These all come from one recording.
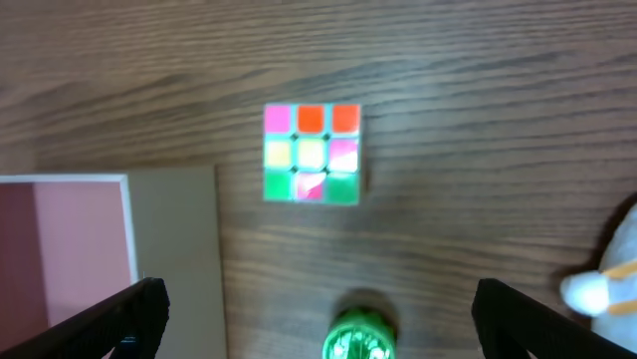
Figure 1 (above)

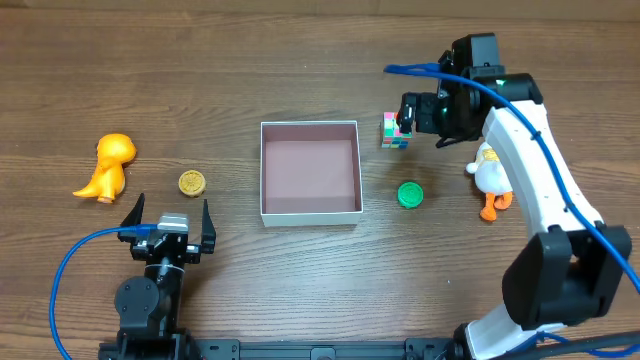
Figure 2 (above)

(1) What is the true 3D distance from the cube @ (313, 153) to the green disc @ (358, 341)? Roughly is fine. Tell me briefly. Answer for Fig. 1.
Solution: approx 133 millimeters
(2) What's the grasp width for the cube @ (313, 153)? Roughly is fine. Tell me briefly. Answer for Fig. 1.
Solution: Something like 55 millimeters.
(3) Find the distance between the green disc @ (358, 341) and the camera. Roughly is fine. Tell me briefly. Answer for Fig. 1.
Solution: Depth: 217 millimeters.
